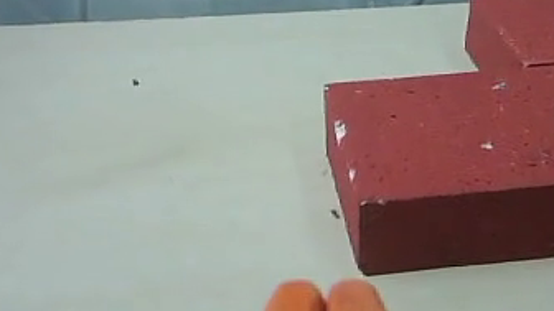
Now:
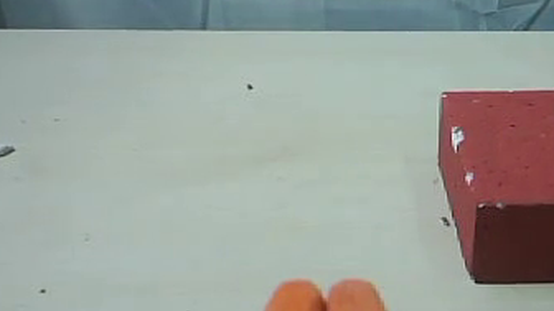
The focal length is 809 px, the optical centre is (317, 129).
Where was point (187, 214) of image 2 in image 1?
[74, 228]
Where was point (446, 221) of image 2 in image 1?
[335, 213]
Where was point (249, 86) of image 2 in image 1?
[135, 82]
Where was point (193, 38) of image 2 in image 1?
[74, 34]
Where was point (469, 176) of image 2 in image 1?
[351, 173]
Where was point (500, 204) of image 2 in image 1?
[381, 200]
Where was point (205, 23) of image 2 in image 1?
[84, 16]
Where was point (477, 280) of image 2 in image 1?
[365, 272]
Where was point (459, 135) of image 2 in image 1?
[342, 129]
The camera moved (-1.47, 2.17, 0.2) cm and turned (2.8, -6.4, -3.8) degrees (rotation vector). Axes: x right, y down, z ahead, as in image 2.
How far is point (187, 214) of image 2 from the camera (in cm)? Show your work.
Same point in image 1: (74, 228)
Lens distortion: small
Corrected for the turn = (74, 228) rotated by (-2.8, 6.4, 3.8) degrees = (161, 252)
Shift in y = 252 - 214 = 38 px
Pixels from centre = 252 - 129 = 123 px
Depth = (focal length · move down - pixels from centre · move ahead) / shift = (809 · 2.17 - 123 · 0.2) / 38 = (1755.53 - 24.6) / 38 = 1730.93 / 38 = 45.6 cm
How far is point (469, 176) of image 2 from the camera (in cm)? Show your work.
Same point in image 1: (351, 173)
Lens distortion: small
Corrected for the turn = (351, 173) rotated by (-2.8, 6.4, 3.8) degrees = (438, 219)
Shift in y = 219 - 176 = 43 px
Pixels from centre = 219 - 129 = 90 px
Depth = (focal length · move down - pixels from centre · move ahead) / shift = (809 · 2.17 - 90 · 0.2) / 43 = (1755.53 - 18) / 43 = 1737.53 / 43 = 40.4 cm
